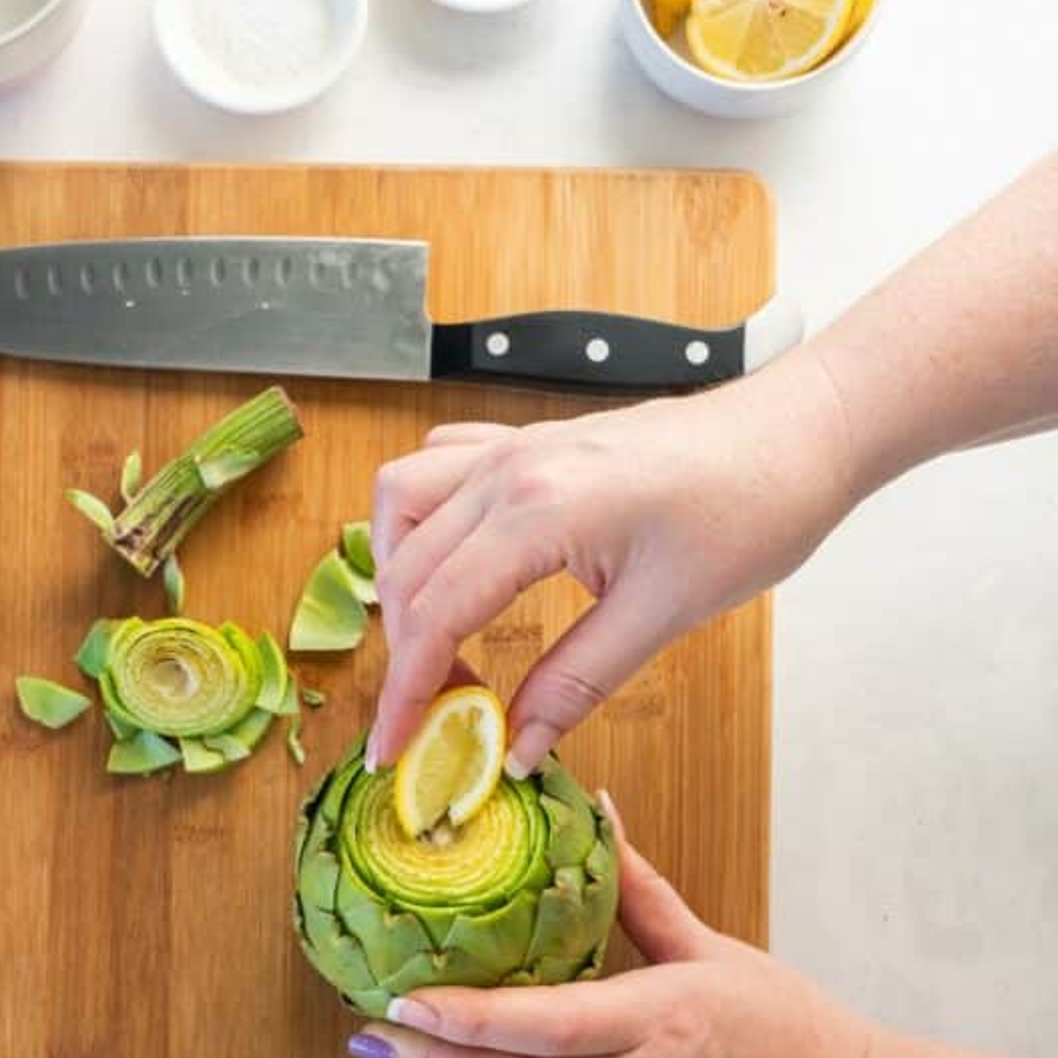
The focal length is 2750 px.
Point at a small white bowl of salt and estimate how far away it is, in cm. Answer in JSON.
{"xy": [261, 11], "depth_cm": 96.9}
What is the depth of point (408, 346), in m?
0.948
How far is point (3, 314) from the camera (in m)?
0.956
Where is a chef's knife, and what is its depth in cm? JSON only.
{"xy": [306, 318], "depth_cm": 94.7}
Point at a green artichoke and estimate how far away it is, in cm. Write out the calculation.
Position in the image: (452, 886)
Endpoints: (296, 894), (613, 882)
Size in the image = √((613 - 296)² + (894 - 882)²) = 317 px
Physical size ≈ 9.9 cm
Depth = focal length × physical size / size in the image = 2750 × 9.9 / 317 = 85.9 cm
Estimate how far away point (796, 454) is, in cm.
82.6
